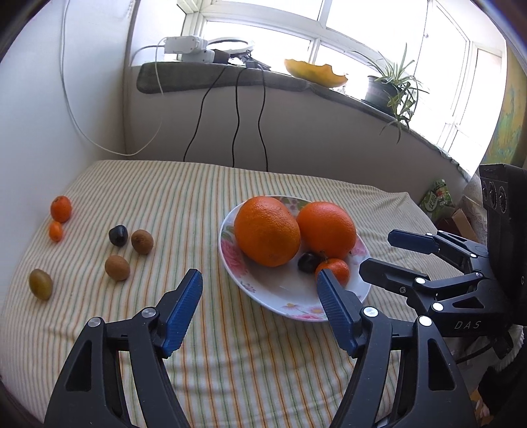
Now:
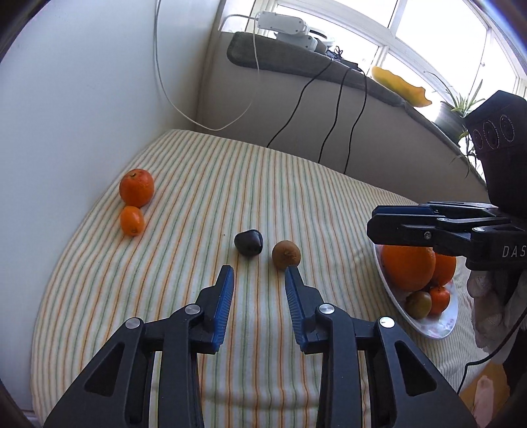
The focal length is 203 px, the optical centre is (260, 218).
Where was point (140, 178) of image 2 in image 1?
[60, 201]
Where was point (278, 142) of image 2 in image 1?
[191, 152]
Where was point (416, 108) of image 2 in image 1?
[331, 88]
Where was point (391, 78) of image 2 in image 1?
[297, 66]
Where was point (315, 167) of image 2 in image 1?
[205, 168]
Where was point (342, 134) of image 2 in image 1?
[249, 131]
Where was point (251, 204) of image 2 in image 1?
[133, 209]
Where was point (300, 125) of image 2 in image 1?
[207, 133]
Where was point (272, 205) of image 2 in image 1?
[150, 207]
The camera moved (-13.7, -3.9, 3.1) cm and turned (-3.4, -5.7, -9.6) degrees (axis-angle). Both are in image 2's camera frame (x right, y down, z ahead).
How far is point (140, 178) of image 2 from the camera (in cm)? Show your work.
Match in image 1: (60, 201)
Lens distortion: too large to triangulate
Depth ≈ 17.0 cm
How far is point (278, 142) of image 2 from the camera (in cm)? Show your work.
Match in image 1: (191, 152)
Lens distortion: too large to triangulate
Depth ≈ 45.1 cm
